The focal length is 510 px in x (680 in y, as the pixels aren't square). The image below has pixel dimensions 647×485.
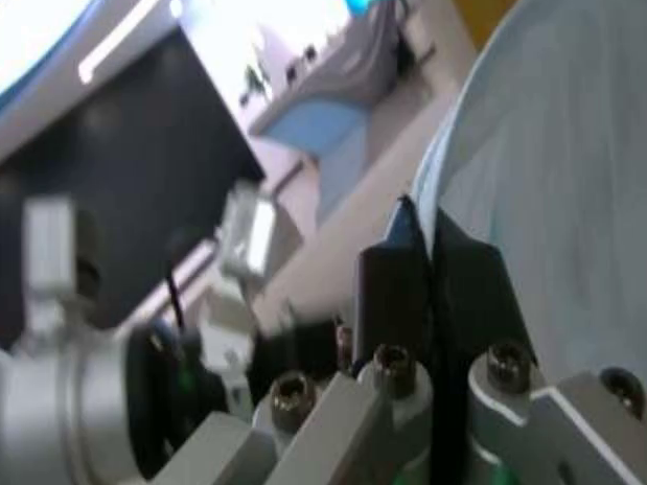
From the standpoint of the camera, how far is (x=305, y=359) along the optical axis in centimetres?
26.6

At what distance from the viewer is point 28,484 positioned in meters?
0.223

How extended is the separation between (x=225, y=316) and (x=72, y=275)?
7.5cm

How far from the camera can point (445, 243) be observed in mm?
121

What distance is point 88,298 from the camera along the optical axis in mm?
270

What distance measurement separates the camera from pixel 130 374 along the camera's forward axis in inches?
9.80

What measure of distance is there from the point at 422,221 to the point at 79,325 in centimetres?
19.8

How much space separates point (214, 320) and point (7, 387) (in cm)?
8.9

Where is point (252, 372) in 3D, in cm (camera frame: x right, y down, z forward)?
(-3.6, 5.0, 26.5)

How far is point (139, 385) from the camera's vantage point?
24.7 centimetres

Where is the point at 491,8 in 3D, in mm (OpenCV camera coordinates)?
(134, -140, 389)

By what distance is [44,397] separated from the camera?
23.5 cm

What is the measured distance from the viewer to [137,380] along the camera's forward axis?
9.77 inches

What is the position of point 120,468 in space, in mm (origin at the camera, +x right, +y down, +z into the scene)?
(-91, 77, 239)

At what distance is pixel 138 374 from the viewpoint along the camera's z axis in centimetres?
25.0
